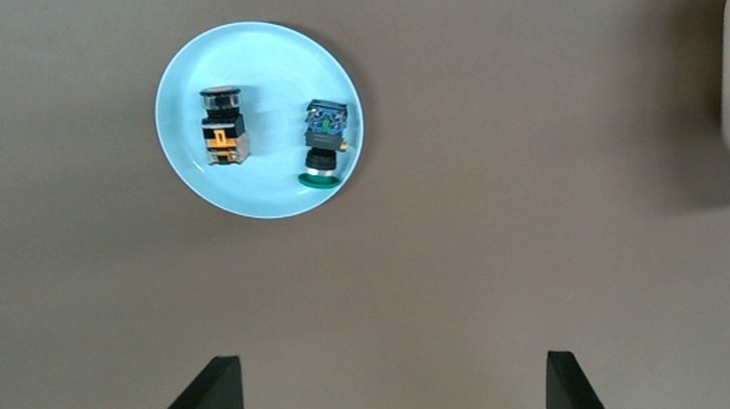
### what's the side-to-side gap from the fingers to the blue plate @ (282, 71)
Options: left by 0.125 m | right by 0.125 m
left by 0.125 m

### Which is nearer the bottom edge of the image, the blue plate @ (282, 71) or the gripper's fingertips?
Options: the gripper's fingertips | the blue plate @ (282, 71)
the gripper's fingertips

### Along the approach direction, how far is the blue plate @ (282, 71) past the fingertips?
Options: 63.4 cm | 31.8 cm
31.8 cm

